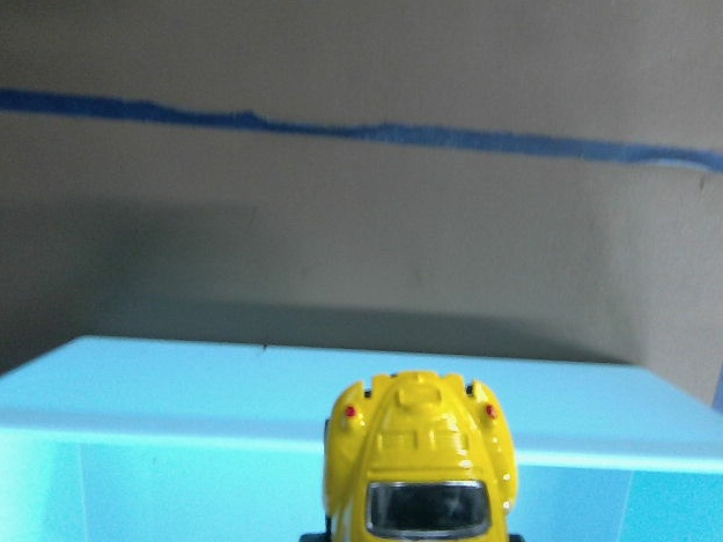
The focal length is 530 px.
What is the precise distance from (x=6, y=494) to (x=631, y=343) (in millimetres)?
299

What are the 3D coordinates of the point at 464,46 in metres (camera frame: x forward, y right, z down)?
(0.242, 0.047, -0.102)

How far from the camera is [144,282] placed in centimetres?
26.7

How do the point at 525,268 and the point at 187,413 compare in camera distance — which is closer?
the point at 187,413

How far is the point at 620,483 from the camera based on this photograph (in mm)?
293

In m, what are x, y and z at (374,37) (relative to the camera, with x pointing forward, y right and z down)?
(0.241, 0.006, -0.105)

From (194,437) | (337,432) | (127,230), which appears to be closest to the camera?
(337,432)

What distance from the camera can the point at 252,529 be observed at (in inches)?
11.74

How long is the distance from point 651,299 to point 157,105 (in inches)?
10.22

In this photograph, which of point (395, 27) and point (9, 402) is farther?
point (395, 27)

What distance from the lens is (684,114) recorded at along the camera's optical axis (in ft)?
0.821

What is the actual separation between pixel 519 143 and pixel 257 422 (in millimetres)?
171

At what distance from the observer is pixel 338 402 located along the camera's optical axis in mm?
129

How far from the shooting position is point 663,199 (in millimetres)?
260

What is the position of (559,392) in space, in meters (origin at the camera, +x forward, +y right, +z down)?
(0.235, 0.087, 0.053)

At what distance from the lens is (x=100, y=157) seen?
253 millimetres

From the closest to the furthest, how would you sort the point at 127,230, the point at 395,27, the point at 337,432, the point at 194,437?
the point at 337,432 → the point at 194,437 → the point at 395,27 → the point at 127,230

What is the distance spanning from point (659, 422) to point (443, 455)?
0.138 m

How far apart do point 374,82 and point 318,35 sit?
0.032 meters

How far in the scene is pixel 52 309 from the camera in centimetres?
27.0

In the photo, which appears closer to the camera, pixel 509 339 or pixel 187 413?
pixel 187 413

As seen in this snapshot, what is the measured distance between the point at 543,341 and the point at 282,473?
155 millimetres

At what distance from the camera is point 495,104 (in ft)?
0.813
